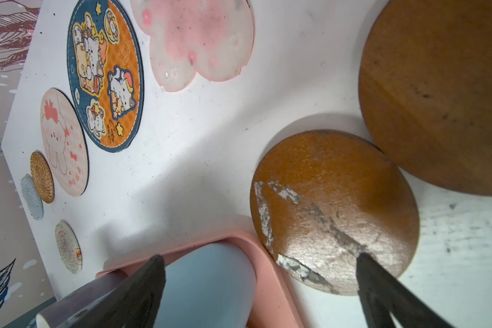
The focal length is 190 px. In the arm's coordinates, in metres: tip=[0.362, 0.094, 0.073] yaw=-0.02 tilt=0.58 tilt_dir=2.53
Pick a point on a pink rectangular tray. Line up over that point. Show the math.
Pink rectangular tray: pixel (273, 312)
Spot straight below the gripper: (293, 221)
Gap right in the picture ~ -0.022 m
Gap up in the picture ~ -0.095 m
Picture right, in the arm's axes = (cos(yaw), sin(yaw)) = (cos(-0.02), sin(-0.02)) = (1.000, -0.020)
Picture up, in the arm's axes = (-sin(yaw), cos(yaw)) = (0.020, 1.000)
Move = gap right * picture right + gap up * picture up = -0.022 * (1.000, -0.020) + (-0.095) * (0.020, 1.000) = (-0.024, -0.095) m
New position = tip + move = (0.362, 0.094) + (-0.024, -0.095) = (0.338, -0.001) m
Distance to move = sqrt((-0.024)**2 + (-0.095)**2) = 0.098 m
Lined up already (within 0.02 m)? 0.098 >= 0.02, so no
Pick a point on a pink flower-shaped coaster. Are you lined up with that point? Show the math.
Pink flower-shaped coaster: pixel (195, 18)
Spot straight below the gripper: (293, 221)
Gap right in the picture ~ -0.095 m
Gap up in the picture ~ 0.146 m
Picture right, in the arm's axes = (cos(yaw), sin(yaw)) = (cos(-0.02), sin(-0.02)) = (1.000, -0.020)
Picture up, in the arm's axes = (-sin(yaw), cos(yaw)) = (0.020, 1.000)
Move = gap right * picture right + gap up * picture up = -0.095 * (1.000, -0.020) + 0.146 * (0.020, 1.000) = (-0.092, 0.148) m
New position = tip + move = (0.362, 0.094) + (-0.092, 0.148) = (0.270, 0.242) m
Distance to move = sqrt((-0.092)**2 + 0.148**2) = 0.174 m
Lined up (within 0.02 m)? 0.174 >= 0.02, so no
